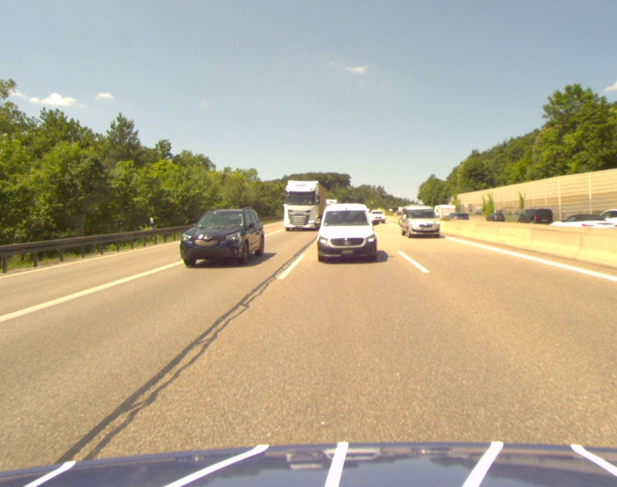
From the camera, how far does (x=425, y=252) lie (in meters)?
17.2

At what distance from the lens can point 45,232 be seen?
31.9 meters

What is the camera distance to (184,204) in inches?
1836

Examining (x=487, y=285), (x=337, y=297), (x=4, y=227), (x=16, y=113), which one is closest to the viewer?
(x=337, y=297)

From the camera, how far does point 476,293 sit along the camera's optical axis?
8.74 m

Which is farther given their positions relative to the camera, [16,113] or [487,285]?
[16,113]

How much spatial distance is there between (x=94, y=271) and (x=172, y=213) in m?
32.4

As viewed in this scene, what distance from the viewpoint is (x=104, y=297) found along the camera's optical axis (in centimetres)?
982

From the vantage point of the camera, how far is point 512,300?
7989 mm

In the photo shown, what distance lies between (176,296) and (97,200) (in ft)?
86.0

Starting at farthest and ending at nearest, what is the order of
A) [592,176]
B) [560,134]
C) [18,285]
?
[560,134] > [592,176] > [18,285]

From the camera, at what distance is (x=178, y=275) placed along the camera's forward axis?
1277cm

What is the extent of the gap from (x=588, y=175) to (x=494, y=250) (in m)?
44.2

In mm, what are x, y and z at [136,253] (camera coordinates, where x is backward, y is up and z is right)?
(-19664, -359, -6994)

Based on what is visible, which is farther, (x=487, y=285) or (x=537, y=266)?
(x=537, y=266)

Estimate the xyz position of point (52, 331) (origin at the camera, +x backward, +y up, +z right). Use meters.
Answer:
(-7.18, -1.27, -3.73)

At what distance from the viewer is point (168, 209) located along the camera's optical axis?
153 feet

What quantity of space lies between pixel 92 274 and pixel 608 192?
2156 inches

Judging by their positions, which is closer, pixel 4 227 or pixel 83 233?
pixel 4 227

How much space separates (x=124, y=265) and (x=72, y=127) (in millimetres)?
58610

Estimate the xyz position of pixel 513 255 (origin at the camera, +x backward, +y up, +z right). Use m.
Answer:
(-15.39, -0.38, 7.20)

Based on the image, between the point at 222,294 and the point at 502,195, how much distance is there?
7628 centimetres

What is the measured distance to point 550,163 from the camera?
210ft
